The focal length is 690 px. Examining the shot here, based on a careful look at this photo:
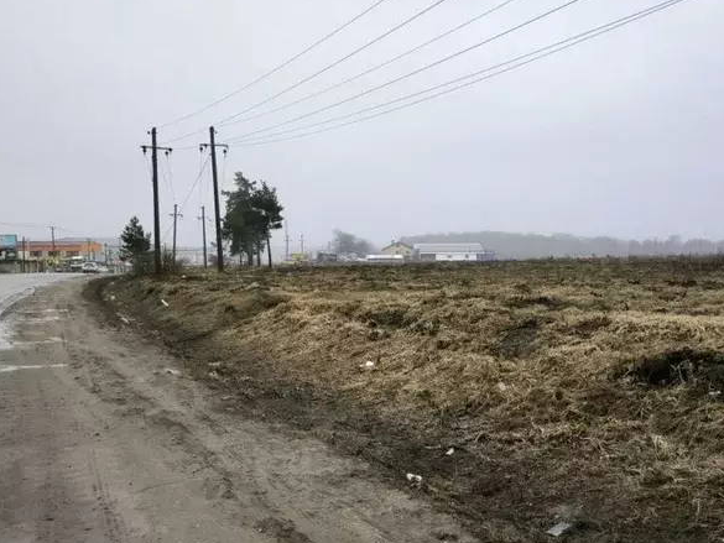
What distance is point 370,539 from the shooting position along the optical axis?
430 cm

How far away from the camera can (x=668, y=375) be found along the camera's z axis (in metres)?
6.56

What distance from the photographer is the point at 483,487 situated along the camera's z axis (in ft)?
17.4

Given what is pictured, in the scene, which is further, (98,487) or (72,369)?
(72,369)

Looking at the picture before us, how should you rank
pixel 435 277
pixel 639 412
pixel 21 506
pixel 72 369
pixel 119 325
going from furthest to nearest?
pixel 435 277
pixel 119 325
pixel 72 369
pixel 639 412
pixel 21 506

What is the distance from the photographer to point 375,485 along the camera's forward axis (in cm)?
538

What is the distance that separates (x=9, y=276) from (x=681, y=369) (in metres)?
64.3

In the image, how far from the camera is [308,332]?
1171cm

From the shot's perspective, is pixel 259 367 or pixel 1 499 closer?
pixel 1 499

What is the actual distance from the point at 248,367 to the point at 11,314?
11.0 meters

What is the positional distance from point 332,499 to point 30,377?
6.36 metres

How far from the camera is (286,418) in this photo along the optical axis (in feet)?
24.9

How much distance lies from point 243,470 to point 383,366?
3751 mm

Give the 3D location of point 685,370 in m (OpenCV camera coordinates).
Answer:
(3.13, 0.97, 6.46)

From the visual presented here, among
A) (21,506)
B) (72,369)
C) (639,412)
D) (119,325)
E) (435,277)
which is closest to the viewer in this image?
(21,506)

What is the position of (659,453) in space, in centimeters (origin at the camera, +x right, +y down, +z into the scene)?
(236, 145, 525)

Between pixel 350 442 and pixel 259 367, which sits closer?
pixel 350 442

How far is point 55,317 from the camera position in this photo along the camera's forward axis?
1840 centimetres

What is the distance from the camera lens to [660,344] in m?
7.17

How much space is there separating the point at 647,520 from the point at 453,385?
3486 millimetres

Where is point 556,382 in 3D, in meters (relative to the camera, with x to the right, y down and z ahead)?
(2.04, 1.18, 7.05)

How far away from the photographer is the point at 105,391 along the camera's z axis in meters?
8.84

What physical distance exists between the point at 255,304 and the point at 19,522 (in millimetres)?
11112
